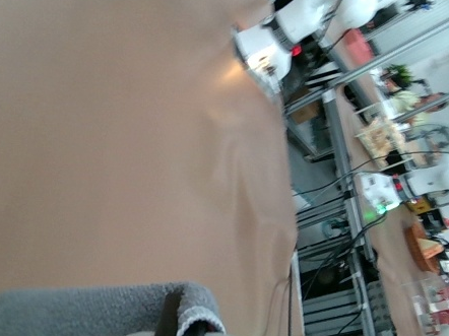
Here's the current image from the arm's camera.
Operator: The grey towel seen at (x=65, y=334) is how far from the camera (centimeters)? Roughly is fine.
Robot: 20 cm or so.
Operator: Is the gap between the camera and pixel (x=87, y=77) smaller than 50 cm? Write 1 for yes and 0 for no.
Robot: 0
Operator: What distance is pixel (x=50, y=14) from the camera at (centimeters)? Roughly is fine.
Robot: It's roughly 62 cm from the lens.
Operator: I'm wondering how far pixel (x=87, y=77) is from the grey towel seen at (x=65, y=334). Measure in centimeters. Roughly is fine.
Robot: About 51 cm apart.
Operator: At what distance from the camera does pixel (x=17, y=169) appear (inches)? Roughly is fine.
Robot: Roughly 19 in.
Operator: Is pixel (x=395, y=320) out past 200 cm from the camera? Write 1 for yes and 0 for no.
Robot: 0
